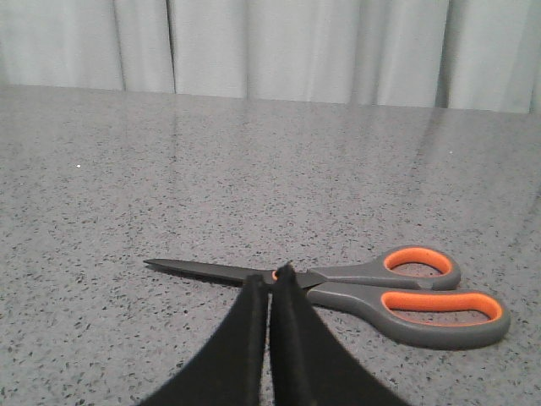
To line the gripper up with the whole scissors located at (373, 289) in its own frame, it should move 58 millimeters right and 62 millimeters down.
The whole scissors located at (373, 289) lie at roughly 230 millimeters from the camera.
